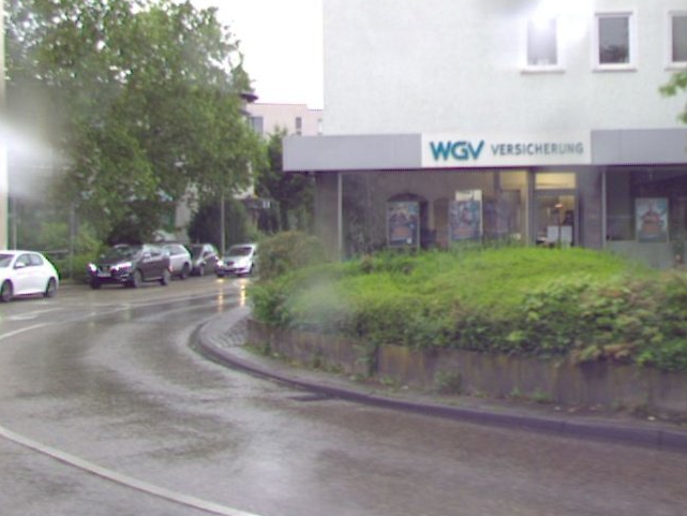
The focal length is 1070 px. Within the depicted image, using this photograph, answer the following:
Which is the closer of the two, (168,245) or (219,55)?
(219,55)

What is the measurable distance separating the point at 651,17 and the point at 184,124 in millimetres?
31981

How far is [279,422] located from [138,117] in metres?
45.6

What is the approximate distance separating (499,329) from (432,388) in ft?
4.12

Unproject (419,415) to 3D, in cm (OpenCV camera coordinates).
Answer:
(77, 152, 1071)

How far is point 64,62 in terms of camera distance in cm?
4525

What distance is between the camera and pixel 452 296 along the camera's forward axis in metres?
12.5

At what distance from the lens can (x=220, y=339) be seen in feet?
66.1

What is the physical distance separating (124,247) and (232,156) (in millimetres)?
7765

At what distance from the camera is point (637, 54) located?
21.0 metres

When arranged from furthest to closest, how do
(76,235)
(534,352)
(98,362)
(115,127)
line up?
1. (115,127)
2. (76,235)
3. (98,362)
4. (534,352)

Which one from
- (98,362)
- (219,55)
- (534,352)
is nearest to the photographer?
(534,352)

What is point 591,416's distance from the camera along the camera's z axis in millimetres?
9310

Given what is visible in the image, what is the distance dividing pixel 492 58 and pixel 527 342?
1226 cm

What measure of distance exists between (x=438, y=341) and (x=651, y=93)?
1162 centimetres

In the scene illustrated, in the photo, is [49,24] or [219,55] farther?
[219,55]

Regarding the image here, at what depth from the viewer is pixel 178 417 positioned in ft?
36.8

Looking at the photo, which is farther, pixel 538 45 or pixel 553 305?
pixel 538 45

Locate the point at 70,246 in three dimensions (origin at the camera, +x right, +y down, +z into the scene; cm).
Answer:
(-1058, -47, 4274)

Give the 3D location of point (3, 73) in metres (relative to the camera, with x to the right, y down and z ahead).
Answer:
(-12.38, -6.60, 40.21)

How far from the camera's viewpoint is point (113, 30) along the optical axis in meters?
46.1

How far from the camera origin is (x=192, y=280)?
178 feet

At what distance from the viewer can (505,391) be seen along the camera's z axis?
10337 mm
